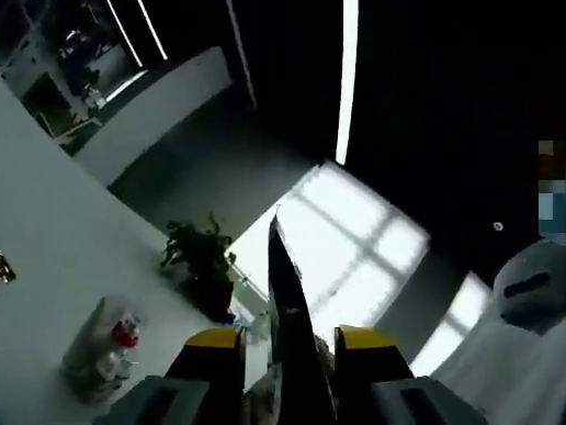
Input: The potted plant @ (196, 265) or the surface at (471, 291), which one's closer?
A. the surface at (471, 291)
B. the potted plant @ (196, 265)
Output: B
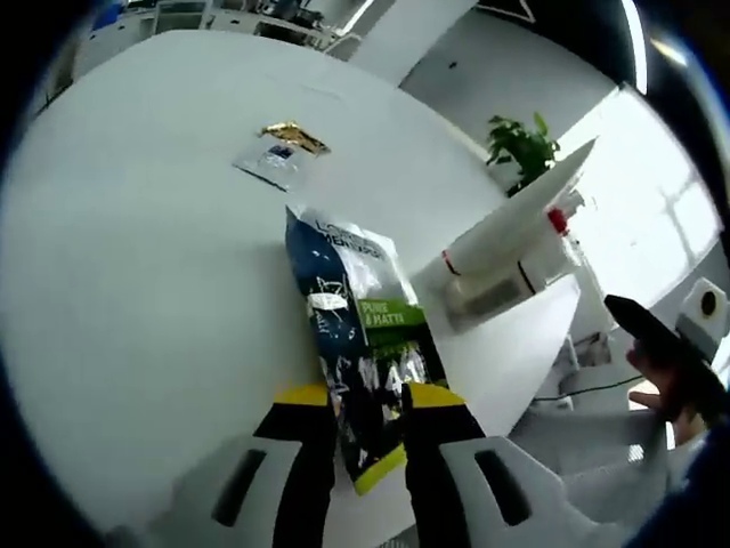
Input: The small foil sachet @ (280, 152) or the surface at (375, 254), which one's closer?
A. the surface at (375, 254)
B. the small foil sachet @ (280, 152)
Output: A
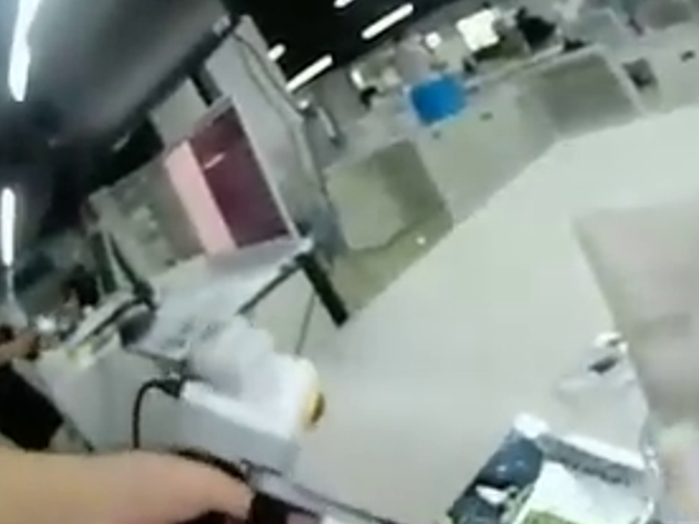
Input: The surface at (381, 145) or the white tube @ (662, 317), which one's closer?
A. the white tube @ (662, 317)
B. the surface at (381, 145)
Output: A
